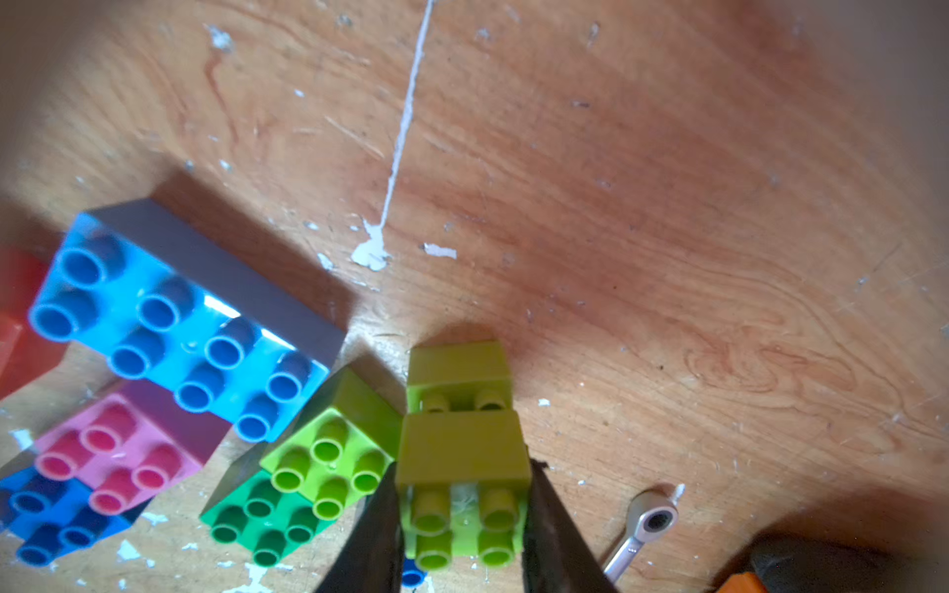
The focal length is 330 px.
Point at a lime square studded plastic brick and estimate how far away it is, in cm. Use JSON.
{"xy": [462, 474], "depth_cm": 8.0}
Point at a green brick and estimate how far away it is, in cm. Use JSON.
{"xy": [331, 460], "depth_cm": 9.9}
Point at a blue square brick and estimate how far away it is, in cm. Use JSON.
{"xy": [146, 293], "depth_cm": 8.1}
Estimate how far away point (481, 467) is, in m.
0.081
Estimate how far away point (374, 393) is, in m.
0.118
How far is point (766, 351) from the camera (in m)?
0.127
